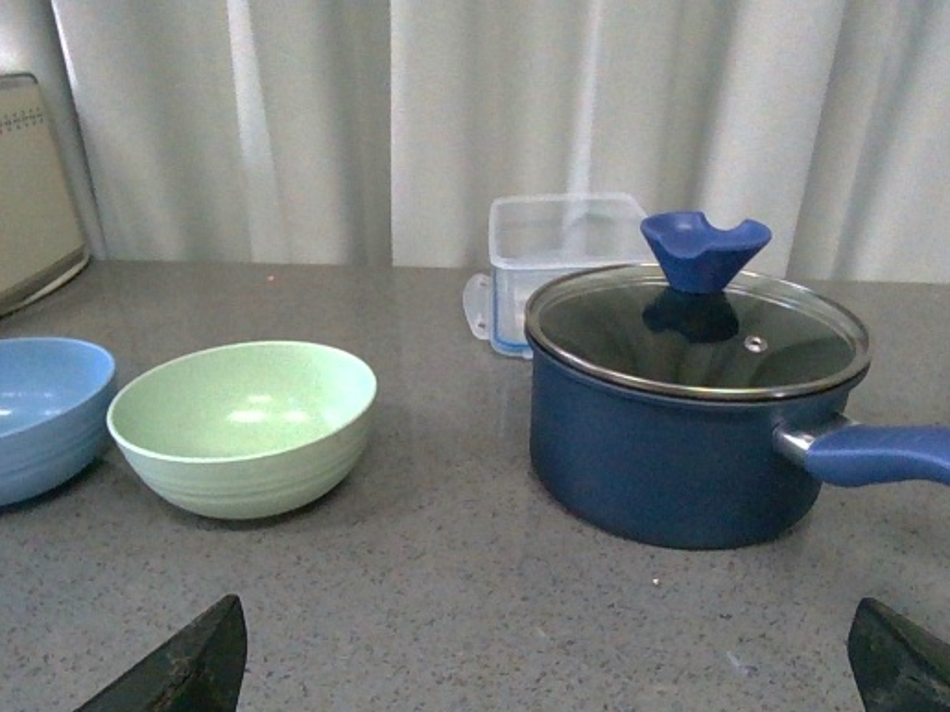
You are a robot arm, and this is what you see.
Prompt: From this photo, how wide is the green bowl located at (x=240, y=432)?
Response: 125 millimetres.

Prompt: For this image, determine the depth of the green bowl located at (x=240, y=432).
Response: 433 millimetres.

